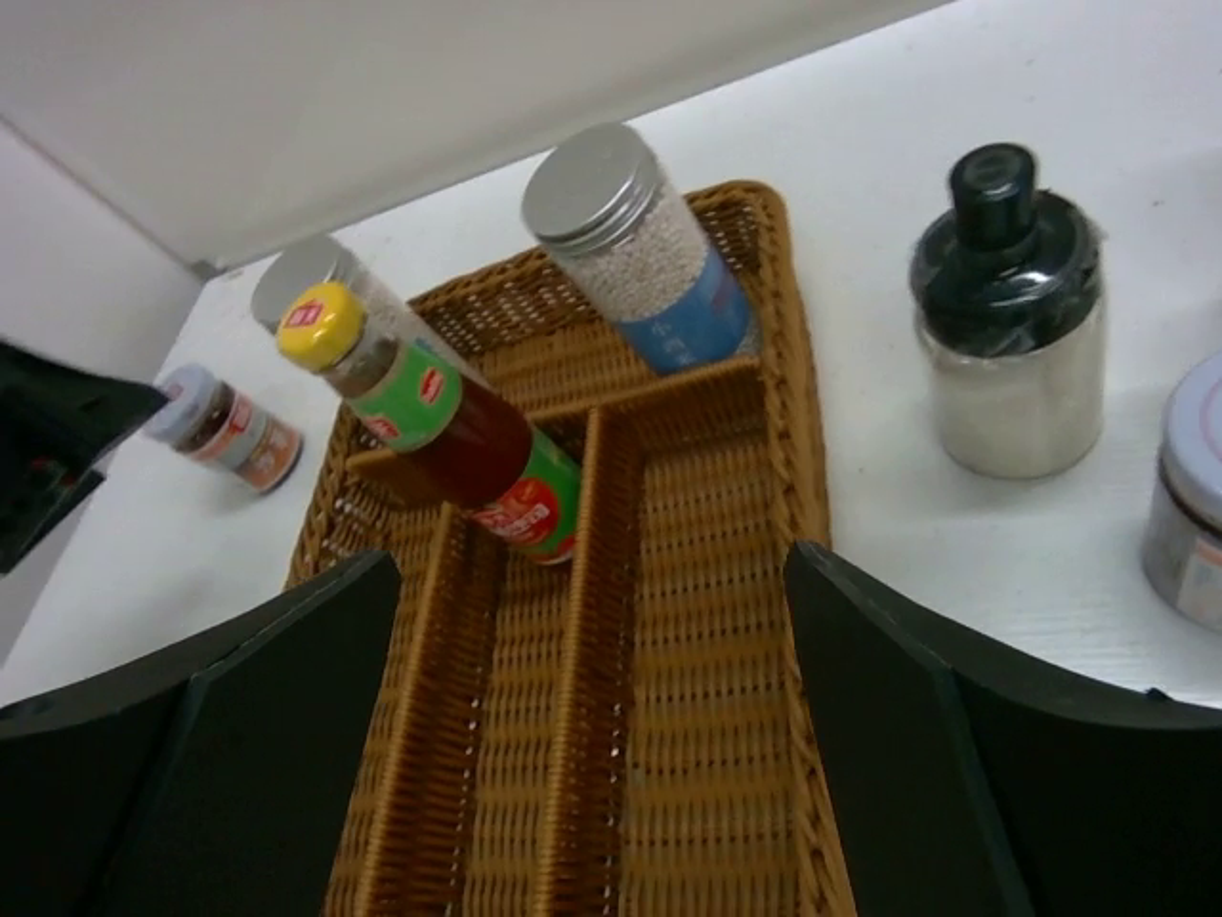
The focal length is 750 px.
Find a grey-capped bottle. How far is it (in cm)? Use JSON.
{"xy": [1003, 277], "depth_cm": 24.0}
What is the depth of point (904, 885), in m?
0.090
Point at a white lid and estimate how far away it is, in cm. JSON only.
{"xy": [1194, 405], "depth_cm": 21.2}
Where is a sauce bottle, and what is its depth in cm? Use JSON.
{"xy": [468, 440], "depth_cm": 30.8}
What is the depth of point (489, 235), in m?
0.614
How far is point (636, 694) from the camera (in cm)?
34.1
